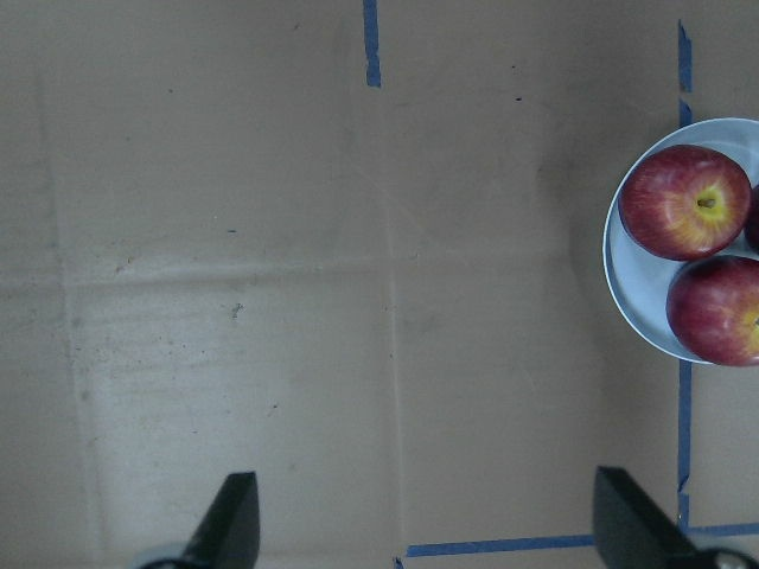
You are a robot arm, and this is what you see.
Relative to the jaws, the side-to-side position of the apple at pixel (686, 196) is 182 mm right.
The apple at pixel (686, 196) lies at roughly 354 mm from the camera.
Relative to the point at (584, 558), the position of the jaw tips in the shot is higher.
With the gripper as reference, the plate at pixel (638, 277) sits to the right.
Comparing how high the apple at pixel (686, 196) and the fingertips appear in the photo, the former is higher.
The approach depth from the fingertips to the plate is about 269 mm.
